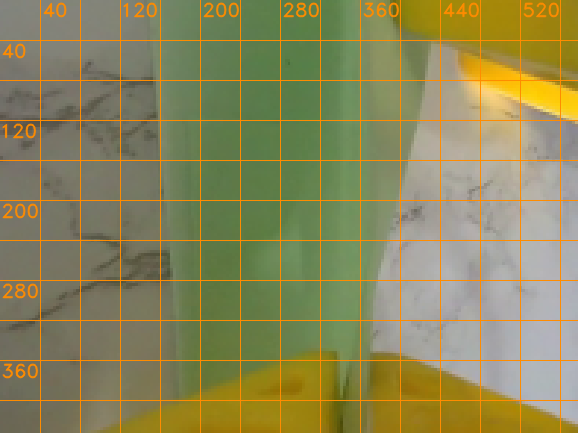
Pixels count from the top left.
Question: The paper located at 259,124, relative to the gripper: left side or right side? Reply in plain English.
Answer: Easy: left.

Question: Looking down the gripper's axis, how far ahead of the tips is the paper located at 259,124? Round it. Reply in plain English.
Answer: The paper located at 259,124 is 2 cm ahead.

